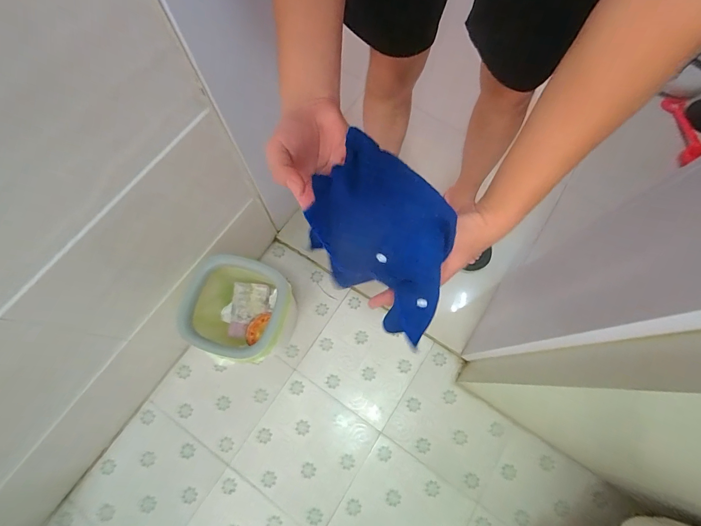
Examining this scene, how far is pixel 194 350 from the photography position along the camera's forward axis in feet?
3.276

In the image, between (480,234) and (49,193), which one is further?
(49,193)

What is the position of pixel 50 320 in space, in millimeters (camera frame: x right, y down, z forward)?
(-494, 94, 556)

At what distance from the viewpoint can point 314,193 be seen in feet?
1.182

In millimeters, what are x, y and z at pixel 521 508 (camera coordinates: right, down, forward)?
(440, 632, 872)

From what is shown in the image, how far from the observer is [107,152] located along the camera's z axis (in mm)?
474

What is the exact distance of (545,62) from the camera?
582 millimetres

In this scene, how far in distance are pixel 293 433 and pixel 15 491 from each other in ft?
1.902

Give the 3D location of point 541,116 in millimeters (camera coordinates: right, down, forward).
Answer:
(188, -144, 334)

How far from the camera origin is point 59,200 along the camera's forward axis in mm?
457

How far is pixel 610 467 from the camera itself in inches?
31.69

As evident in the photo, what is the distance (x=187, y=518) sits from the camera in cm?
86.2

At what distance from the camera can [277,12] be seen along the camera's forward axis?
1.138 ft

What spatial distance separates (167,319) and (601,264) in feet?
2.934

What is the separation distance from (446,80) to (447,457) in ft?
3.722

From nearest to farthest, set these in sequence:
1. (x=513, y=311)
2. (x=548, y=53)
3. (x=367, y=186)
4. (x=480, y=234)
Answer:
(x=367, y=186) → (x=480, y=234) → (x=548, y=53) → (x=513, y=311)

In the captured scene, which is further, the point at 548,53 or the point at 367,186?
the point at 548,53

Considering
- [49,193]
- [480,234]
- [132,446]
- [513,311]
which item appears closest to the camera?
[480,234]

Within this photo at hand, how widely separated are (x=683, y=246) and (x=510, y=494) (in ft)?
2.612

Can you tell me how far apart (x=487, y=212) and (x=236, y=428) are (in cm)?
88.6

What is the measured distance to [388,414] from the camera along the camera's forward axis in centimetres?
94.8

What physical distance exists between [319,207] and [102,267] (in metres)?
0.465

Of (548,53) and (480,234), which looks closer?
(480,234)
